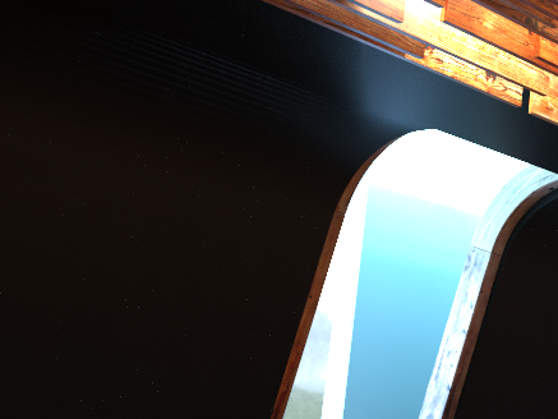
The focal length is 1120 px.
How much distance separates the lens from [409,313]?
316 inches

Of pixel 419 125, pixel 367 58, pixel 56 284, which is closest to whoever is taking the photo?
pixel 367 58

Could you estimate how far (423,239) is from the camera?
321 inches

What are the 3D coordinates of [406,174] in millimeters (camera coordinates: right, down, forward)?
(922, -253, 8052)

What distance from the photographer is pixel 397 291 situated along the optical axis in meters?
7.95

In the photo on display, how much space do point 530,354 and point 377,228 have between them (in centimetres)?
138

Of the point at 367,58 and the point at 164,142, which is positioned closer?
the point at 367,58

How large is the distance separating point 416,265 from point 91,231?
3573 mm

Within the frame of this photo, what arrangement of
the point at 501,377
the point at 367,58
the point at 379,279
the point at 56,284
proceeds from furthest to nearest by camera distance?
1. the point at 379,279
2. the point at 501,377
3. the point at 56,284
4. the point at 367,58

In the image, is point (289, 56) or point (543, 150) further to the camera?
point (543, 150)

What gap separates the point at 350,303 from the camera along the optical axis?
25.3 ft

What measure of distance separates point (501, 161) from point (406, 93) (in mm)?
3799

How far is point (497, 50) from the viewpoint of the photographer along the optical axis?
396 centimetres

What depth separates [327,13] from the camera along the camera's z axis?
11.8 ft

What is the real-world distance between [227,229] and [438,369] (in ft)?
6.86

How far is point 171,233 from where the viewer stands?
5285mm

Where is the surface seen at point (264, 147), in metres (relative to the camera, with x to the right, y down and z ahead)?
(-0.07, -0.30, 5.42)

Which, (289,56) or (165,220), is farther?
(165,220)

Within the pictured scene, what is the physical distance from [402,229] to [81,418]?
3377 mm

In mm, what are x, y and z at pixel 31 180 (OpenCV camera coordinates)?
(-1023, -126, 4792)

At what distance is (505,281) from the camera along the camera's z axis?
688cm

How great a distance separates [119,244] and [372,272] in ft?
9.82

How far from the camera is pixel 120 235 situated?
16.8 ft
